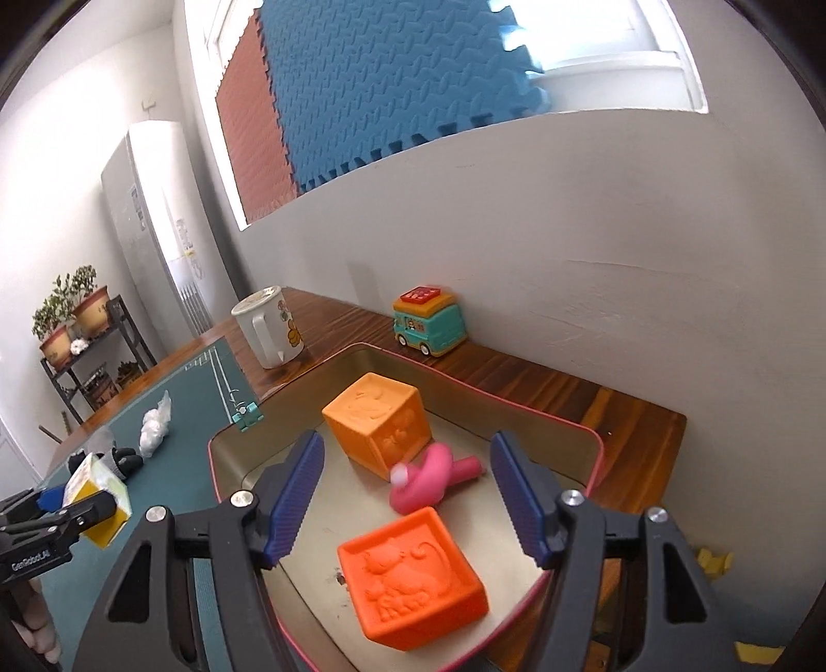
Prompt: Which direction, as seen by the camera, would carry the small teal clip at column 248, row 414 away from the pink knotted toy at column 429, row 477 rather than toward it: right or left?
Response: left

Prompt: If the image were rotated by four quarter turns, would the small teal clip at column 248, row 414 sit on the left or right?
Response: left

